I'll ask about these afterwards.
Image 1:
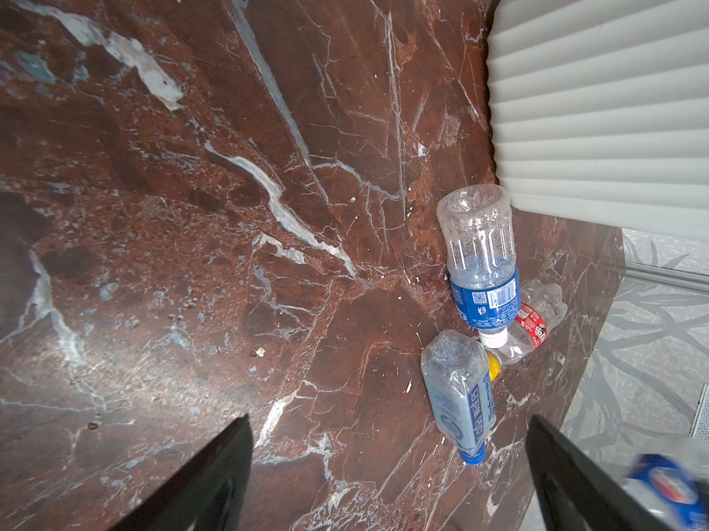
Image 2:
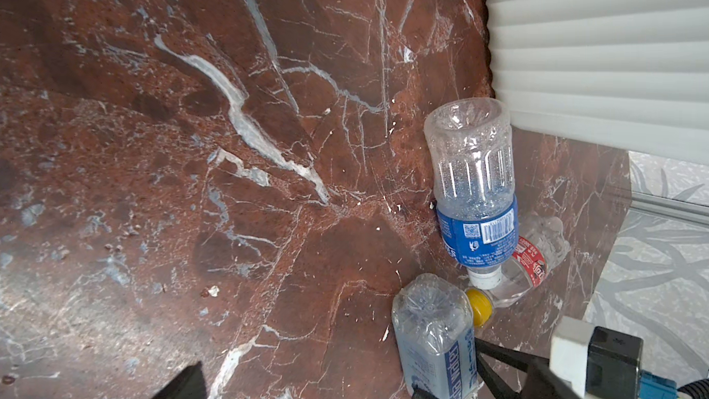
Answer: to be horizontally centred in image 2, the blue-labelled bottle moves left.
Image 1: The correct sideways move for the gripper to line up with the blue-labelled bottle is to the right.
